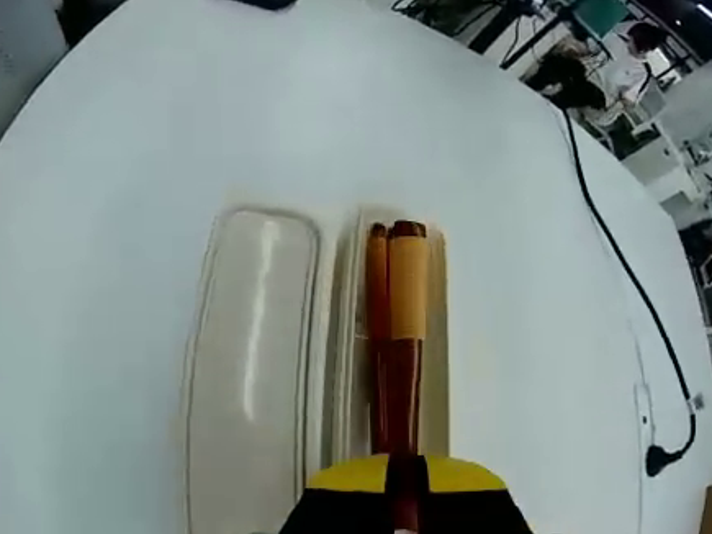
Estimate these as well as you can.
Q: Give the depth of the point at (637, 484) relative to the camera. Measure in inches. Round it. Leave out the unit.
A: 8
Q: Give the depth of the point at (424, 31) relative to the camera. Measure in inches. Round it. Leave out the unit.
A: 14
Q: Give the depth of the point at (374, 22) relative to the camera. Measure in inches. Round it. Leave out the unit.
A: 13
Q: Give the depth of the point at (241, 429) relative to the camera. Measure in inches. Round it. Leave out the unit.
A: 5
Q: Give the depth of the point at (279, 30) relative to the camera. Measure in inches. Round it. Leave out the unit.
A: 10
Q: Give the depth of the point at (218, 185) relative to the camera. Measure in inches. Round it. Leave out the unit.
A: 7
